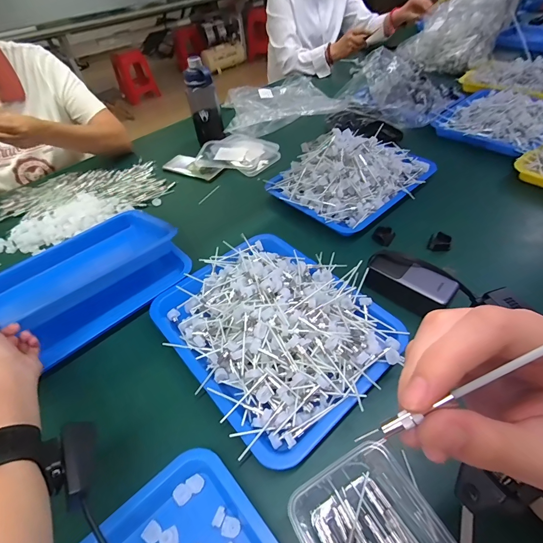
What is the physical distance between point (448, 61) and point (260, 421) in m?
1.41

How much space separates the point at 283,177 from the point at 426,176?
330 millimetres

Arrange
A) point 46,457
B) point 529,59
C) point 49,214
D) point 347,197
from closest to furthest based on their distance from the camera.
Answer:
1. point 46,457
2. point 347,197
3. point 49,214
4. point 529,59

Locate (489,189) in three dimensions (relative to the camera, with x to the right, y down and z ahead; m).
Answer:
(0.507, -0.190, 0.717)

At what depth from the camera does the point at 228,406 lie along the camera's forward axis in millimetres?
384

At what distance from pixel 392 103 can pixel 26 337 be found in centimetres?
108.8

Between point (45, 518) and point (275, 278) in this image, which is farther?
point (275, 278)

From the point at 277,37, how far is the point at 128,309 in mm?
1321

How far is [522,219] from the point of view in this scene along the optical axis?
2.066ft

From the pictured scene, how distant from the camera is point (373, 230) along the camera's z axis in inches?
24.40

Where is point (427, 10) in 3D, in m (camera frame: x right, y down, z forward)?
(0.600, -0.998, 1.208)

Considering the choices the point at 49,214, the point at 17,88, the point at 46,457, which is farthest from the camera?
the point at 17,88

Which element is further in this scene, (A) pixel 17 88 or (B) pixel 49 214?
(A) pixel 17 88

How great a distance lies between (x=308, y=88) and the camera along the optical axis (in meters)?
1.13

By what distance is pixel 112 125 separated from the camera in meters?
0.91

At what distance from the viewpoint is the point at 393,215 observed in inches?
30.89

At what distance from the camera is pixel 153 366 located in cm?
48.3

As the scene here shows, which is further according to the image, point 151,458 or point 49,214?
point 49,214

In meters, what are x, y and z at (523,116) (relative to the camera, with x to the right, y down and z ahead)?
(0.647, -0.398, 0.794)

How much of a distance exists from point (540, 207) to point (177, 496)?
82.1cm

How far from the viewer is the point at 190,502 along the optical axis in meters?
0.34

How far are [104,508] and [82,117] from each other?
97.4 centimetres

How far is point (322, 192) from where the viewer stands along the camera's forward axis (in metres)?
0.65
